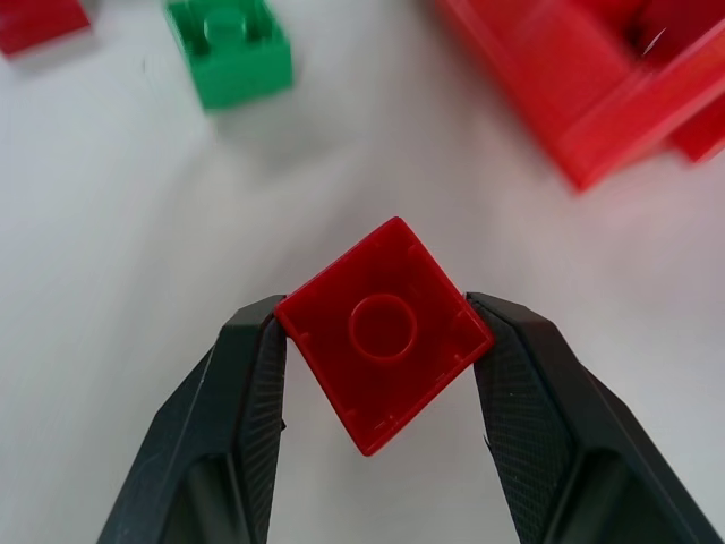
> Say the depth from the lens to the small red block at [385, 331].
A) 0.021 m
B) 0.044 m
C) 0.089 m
C
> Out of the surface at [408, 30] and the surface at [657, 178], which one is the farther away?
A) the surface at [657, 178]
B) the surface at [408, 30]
B
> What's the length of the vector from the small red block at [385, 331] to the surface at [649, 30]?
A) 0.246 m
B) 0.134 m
B
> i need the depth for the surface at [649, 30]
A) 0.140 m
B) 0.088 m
A
